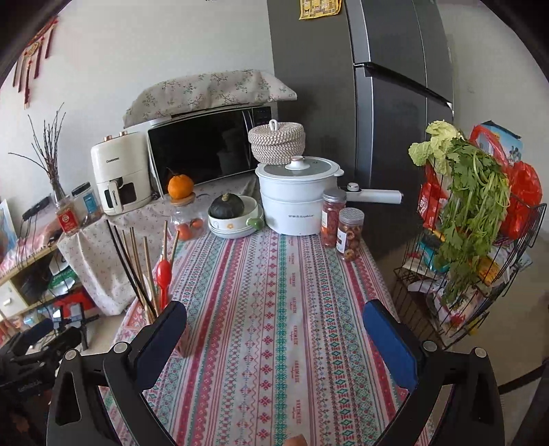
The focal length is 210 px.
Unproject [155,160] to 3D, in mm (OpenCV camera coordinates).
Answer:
(-389, -263, 569)

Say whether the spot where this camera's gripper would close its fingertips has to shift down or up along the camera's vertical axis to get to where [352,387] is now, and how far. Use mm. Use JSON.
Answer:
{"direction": "down", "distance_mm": 180}

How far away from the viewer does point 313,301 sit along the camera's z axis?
15.89 inches

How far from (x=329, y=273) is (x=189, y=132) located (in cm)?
59.9

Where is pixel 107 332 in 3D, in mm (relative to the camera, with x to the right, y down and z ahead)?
(-738, 398, 645)

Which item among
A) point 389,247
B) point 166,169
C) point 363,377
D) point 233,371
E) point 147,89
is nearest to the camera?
point 363,377

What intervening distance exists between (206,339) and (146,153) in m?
0.692

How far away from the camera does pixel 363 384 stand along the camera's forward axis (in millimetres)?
244

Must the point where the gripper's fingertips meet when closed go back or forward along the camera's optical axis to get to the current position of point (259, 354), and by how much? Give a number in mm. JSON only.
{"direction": "forward", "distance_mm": 187}

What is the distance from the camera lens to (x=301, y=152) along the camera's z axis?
570 mm

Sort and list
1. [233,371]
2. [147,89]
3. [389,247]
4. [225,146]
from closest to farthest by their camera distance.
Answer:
[233,371] → [147,89] → [225,146] → [389,247]

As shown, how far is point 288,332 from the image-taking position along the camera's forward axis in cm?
35.0

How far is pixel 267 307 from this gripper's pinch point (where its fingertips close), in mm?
289

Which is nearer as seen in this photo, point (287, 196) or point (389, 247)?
point (287, 196)

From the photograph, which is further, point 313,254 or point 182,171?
point 182,171

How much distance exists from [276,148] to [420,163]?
1.190ft

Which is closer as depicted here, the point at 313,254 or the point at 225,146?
the point at 313,254

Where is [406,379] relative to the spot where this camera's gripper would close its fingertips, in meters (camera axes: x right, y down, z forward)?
(0.049, 0.017, -0.072)

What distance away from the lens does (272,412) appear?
0.229m

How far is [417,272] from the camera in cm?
47.1

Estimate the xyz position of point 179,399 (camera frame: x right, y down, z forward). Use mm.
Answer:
(-154, 252, 242)

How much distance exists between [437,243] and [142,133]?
988 mm

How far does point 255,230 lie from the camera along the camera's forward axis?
0.605 metres

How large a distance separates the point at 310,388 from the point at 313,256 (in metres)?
0.321

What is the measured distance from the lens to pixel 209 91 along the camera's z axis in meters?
0.520

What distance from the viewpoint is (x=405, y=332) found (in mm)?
72

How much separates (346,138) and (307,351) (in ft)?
2.139
